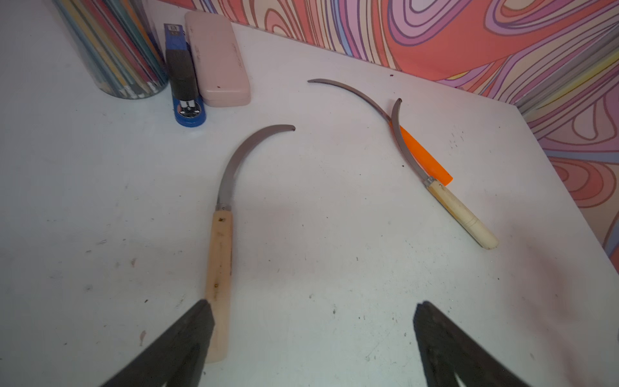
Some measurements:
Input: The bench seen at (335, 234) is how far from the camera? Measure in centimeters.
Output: 28.3 centimeters.
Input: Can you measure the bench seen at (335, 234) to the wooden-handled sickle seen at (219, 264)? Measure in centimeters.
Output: 14.1 centimeters.
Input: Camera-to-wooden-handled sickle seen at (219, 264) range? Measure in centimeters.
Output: 21.0 centimeters.
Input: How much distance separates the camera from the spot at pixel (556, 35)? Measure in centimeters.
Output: 48.4 centimeters.
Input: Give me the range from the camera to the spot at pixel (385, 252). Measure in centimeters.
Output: 29.3 centimeters.
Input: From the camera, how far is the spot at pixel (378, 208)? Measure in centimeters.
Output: 32.1 centimeters.
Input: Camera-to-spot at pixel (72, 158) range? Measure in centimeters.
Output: 23.2 centimeters.
